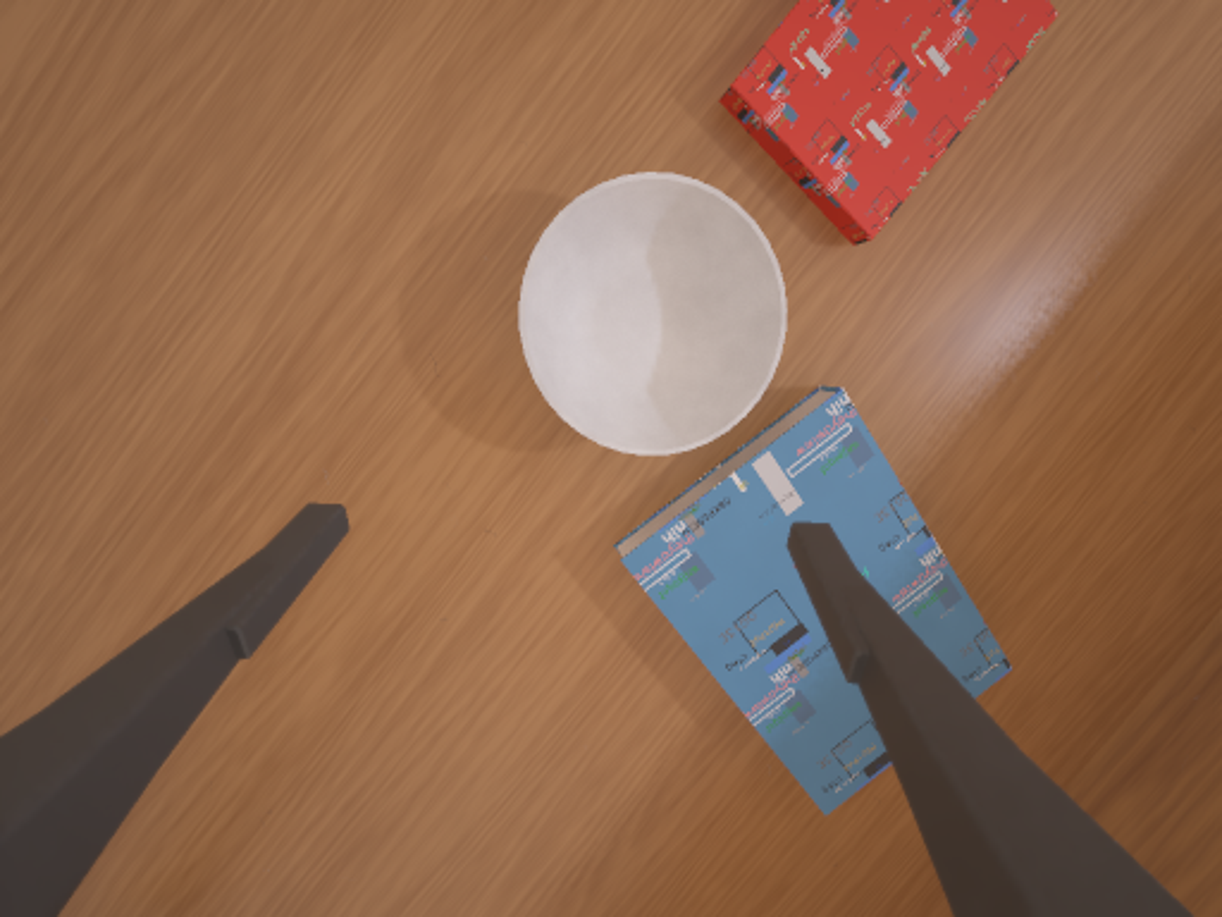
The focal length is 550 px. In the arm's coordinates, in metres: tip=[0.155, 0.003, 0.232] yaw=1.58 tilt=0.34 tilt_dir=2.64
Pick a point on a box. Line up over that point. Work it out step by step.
Box: at (877, 94)
Where the gripper would land: (540, 424)
Error right in the picture ≈ 0.186 m
Error up in the picture ≈ 0.192 m
Picture right, in the arm's axes = (cos(yaw), sin(yaw)) = (cos(1.58), sin(1.58)) = (-0.009, 1.000)
Picture up, in the arm's axes = (-sin(yaw), cos(yaw)) = (-1.000, -0.009)
Move = error right · picture right + error up · picture up = 0.186 · (-0.009, 1.000) + 0.192 · (-1.000, -0.009) = (-0.194, 0.184) m
New position = tip + move = (0.155, 0.003) + (-0.194, 0.184) = (-0.039, 0.187) m
Length of the move = √((-0.194)² + 0.184²) = 0.267 m
Lined up already (within 0.02 m)? 0.267 ≥ 0.02, so no
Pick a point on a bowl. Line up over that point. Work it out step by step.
Bowl: at (652, 314)
Where the gripper would land: (540, 424)
Error right in the picture ≈ 0.066 m
Error up in the picture ≈ 0.067 m
Picture right, in the arm's axes = (cos(yaw), sin(yaw)) = (cos(1.58), sin(1.58)) = (-0.009, 1.000)
Picture up, in the arm's axes = (-sin(yaw), cos(yaw)) = (-1.000, -0.009)
Move = error right · picture right + error up · picture up = 0.066 · (-0.009, 1.000) + 0.067 · (-1.000, -0.009) = (-0.068, 0.065) m
New position = tip + move = (0.155, 0.003) + (-0.068, 0.065) = (0.087, 0.068) m
Length of the move = √((-0.068)² + 0.065²) = 0.094 m
Lined up already (within 0.02 m)? 0.094 ≥ 0.02, so no
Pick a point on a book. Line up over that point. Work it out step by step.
Book: at (762, 600)
Where the gripper would land: (540, 424)
Error right in the picture ≈ 0.141 m
Error up in the picture ≈ -0.107 m
Picture right, in the arm's axes = (cos(yaw), sin(yaw)) = (cos(1.58), sin(1.58)) = (-0.009, 1.000)
Picture up, in the arm's axes = (-sin(yaw), cos(yaw)) = (-1.000, -0.009)
Move = error right · picture right + error up · picture up = 0.141 · (-0.009, 1.000) + (-0.107) · (-1.000, -0.009) = (0.106, 0.142) m
New position = tip + move = (0.155, 0.003) + (0.106, 0.142) = (0.261, 0.145) m
Length of the move = √(0.106² + 0.142²) = 0.177 m
Lined up already (within 0.02 m)? 0.177 ≥ 0.02, so no
